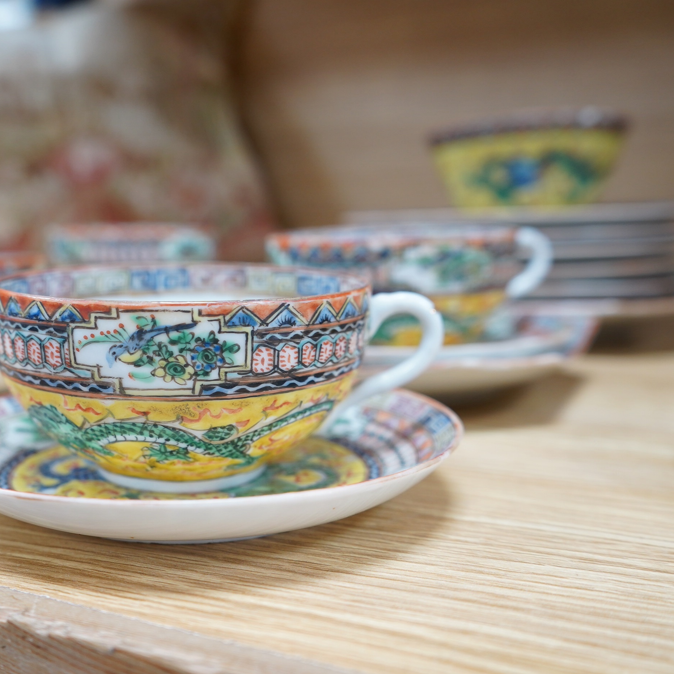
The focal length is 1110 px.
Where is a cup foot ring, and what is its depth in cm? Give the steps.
Position in the image: (181, 485)
Endpoints: (105, 479), (264, 470)
Apparent size = √((264 - 105)² + (479 - 470)²) = 159 px
True size ≈ 4.1 cm
Depth = focal length · true size / apparent size = 1110 · 4.1 / 159 = 28.6 cm
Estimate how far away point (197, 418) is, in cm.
26.3
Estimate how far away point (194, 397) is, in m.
0.261
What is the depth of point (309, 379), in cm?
27.0
